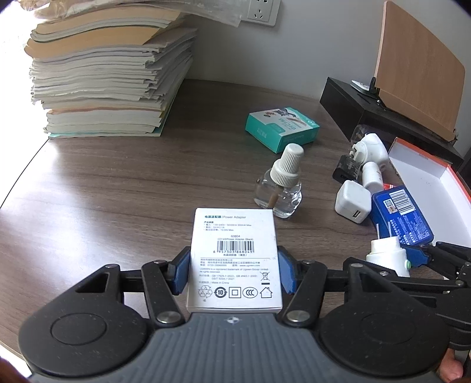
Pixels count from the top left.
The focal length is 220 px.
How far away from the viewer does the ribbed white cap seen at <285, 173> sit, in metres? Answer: 0.191m.
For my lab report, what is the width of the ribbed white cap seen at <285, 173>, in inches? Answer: 0.9in.
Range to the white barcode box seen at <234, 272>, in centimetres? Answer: 13.1cm.
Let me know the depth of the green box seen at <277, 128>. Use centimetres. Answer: 29.4cm.
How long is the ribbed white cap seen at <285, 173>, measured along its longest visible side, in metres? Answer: 0.041m.
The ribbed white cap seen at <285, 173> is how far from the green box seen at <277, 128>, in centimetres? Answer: 13.0cm.
